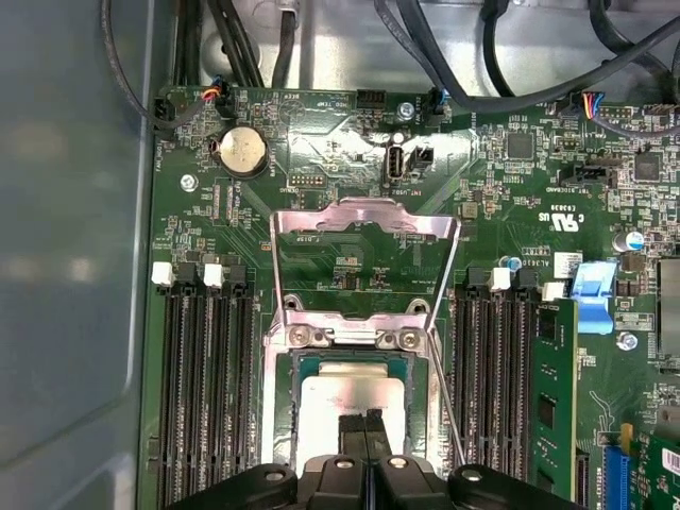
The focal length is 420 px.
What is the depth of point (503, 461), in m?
0.18
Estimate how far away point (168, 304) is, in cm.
17.8
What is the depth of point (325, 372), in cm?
17.5
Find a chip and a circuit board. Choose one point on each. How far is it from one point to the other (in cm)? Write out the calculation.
Chip: at (521, 142), depth: about 18.8 cm
Circuit board: at (542, 188), depth: about 18.7 cm
Offset in the image plane: about 2.3 cm
Depth offset = 18.8 - 18.7 = 0.1 cm
Distance = sqrt(offset in the image plane^2 + depth offset^2) = sqrt(2.3^2 + 0.1^2) = 2.3 cm
